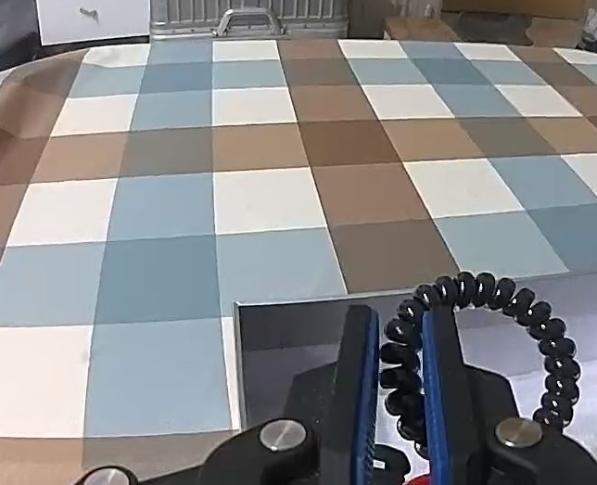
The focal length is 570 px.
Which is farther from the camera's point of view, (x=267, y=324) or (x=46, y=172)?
(x=46, y=172)

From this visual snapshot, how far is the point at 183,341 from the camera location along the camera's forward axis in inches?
10.11

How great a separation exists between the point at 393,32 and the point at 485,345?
4.214 ft

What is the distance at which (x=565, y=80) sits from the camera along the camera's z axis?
511 mm

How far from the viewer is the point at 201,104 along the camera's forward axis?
0.438 meters

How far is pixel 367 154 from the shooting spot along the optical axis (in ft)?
1.270

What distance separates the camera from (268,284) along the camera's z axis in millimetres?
288

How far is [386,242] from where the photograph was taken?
314 mm

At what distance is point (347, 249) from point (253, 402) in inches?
4.80

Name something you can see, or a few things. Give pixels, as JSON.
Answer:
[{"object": "coil tie", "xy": [519, 339]}]

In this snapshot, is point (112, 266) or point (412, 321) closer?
point (412, 321)

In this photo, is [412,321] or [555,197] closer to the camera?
[412,321]

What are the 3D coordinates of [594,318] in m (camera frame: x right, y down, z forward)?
(0.125, 0.035, 0.220)

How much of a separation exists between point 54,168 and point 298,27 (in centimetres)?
101.5

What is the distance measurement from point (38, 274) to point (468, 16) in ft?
6.798

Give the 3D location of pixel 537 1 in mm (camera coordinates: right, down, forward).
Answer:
(930, -956, 1979)

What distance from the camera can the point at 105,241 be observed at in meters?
0.308

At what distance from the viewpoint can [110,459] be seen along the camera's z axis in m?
0.208
